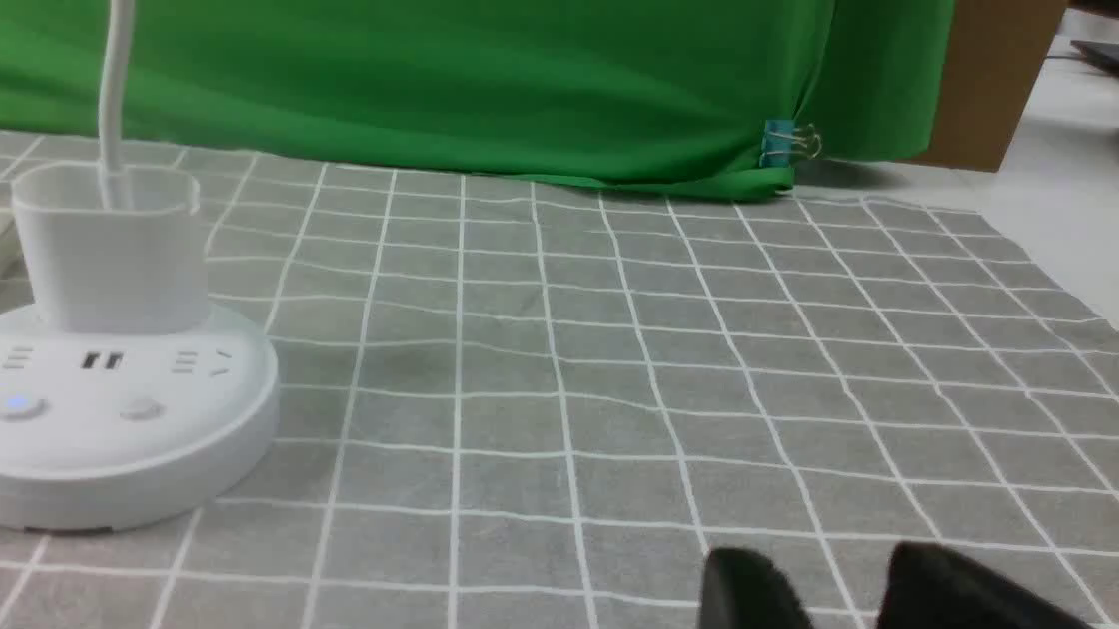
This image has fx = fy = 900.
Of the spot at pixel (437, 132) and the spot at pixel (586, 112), the spot at pixel (586, 112) is higher.
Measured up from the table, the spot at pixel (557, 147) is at 2 cm.
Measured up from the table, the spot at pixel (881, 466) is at 0 cm.
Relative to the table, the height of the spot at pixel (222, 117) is 2 cm.
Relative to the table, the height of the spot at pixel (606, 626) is 0 cm.
